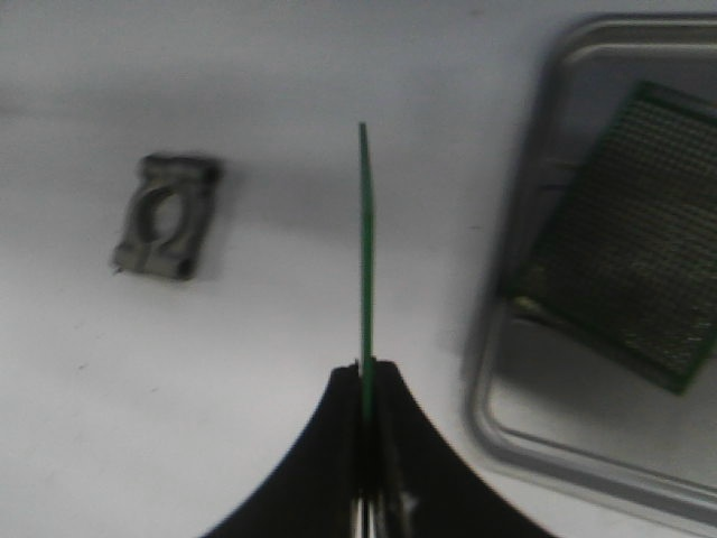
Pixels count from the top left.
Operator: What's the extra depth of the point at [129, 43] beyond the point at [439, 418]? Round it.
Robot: 0.09 m
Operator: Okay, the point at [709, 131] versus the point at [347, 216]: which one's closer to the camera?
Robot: The point at [709, 131]
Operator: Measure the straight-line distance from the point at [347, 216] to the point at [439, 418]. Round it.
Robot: 0.08 m
